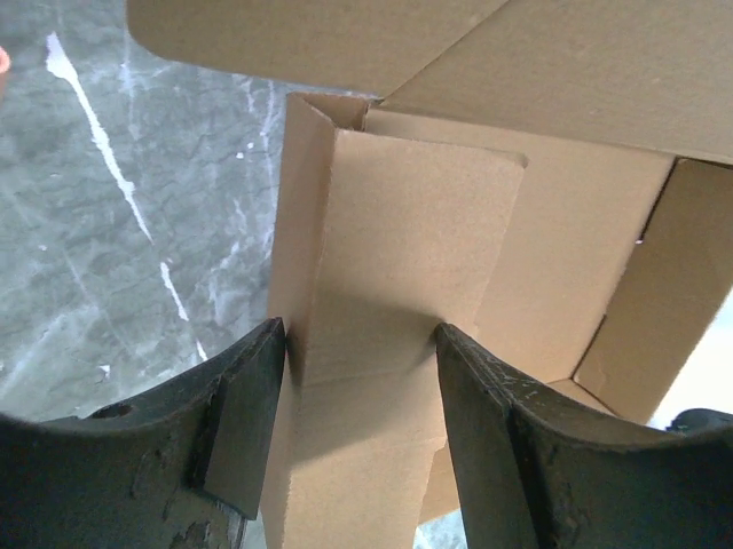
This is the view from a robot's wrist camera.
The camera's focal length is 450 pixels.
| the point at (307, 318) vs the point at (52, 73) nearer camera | the point at (307, 318) |
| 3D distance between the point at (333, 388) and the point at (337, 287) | 34 mm |
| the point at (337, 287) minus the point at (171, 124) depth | -111 mm |
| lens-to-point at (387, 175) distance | 114 mm |
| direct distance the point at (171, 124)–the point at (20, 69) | 64 mm |
